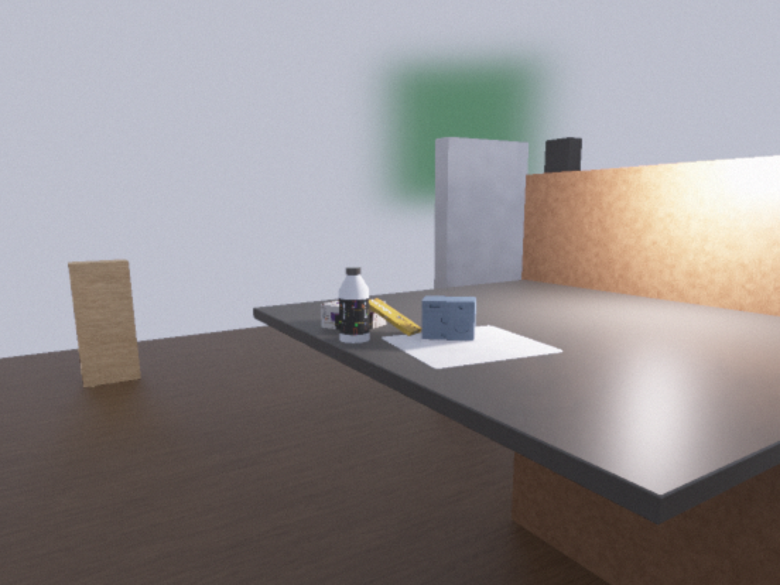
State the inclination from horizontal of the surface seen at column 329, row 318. around 90 deg
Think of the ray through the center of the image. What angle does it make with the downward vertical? around 81 deg
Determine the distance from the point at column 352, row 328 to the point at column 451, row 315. around 7.4 in
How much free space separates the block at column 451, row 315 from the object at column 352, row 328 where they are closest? around 4.0 in
